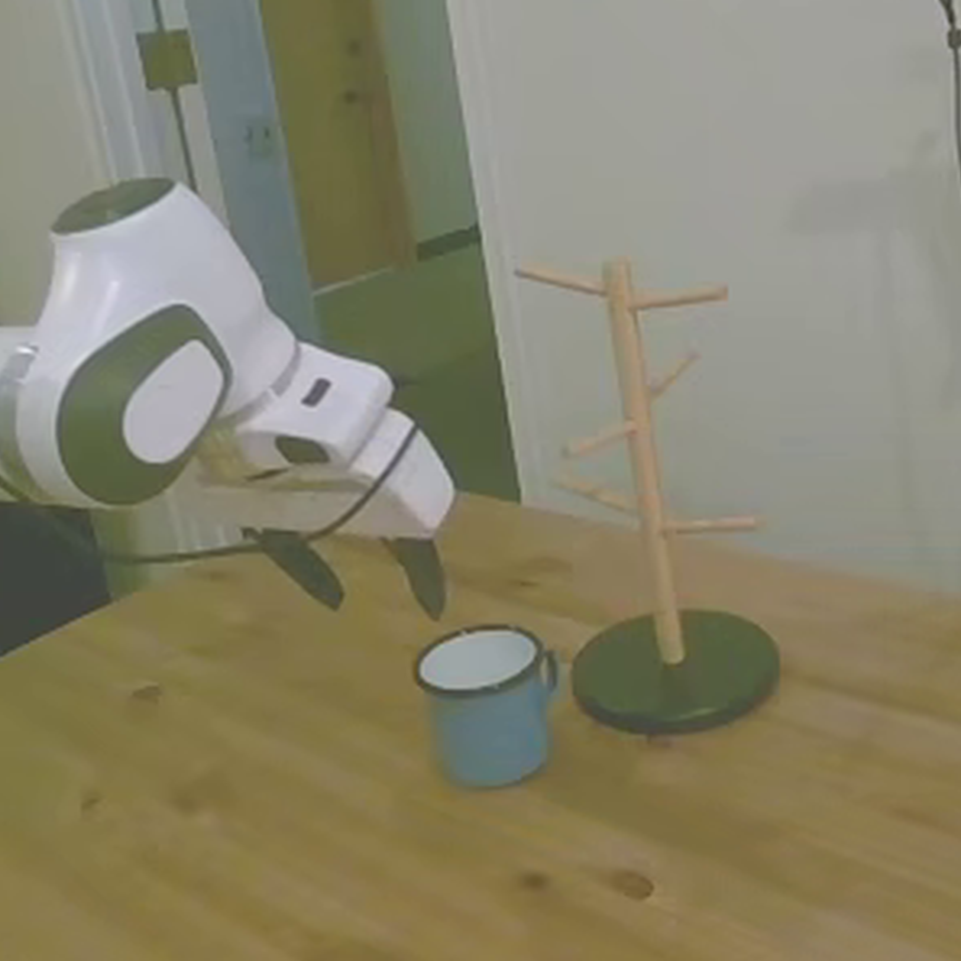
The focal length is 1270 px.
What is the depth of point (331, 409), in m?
0.72
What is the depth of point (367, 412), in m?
0.73
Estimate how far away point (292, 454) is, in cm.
72.5
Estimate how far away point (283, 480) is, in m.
0.79
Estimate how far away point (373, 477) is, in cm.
72.9
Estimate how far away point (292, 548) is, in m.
0.85
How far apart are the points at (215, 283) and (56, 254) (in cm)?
8.1
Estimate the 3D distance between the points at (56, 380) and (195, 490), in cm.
22.6
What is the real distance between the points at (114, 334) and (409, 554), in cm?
25.1
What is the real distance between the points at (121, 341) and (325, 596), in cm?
31.1
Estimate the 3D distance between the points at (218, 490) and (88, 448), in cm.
20.9
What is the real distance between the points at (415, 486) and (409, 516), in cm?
2.2
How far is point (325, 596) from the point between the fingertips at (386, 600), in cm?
4.4
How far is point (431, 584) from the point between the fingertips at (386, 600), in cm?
5.8
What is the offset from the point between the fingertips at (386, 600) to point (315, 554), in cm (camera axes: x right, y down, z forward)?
-4.9, -3.2, -0.3
